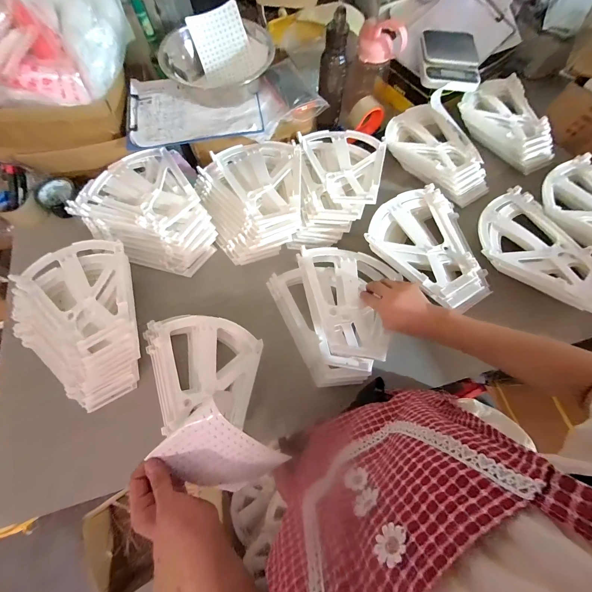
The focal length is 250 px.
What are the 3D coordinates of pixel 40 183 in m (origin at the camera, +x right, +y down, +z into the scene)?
(-0.659, -0.291, 0.654)

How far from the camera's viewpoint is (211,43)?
2.010ft

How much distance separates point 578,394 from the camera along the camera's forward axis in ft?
1.15

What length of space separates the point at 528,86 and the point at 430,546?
53.97 inches

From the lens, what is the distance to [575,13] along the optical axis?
76.4cm

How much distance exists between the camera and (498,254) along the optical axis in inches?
20.96

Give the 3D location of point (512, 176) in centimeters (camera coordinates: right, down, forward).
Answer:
(60.3, -33.2, 70.8)

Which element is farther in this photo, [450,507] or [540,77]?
[540,77]

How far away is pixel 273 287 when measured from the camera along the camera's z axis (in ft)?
1.88

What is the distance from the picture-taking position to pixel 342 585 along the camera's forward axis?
0.662 ft

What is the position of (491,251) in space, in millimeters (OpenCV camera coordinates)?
(411, -94, 535)

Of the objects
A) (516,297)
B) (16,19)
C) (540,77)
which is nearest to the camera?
(16,19)

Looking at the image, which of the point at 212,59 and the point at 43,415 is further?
the point at 212,59

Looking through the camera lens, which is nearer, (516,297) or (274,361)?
(274,361)

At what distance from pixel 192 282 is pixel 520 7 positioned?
143.1cm

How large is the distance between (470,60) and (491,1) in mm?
224

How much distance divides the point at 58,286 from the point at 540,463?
2.487 ft

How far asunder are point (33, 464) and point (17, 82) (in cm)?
71.3

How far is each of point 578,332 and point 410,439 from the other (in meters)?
0.77

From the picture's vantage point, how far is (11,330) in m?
0.52

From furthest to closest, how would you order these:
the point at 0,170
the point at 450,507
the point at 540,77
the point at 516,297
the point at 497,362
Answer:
the point at 540,77 > the point at 516,297 > the point at 0,170 > the point at 497,362 > the point at 450,507

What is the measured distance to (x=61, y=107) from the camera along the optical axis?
1.676 feet

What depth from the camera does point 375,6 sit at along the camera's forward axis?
756 mm
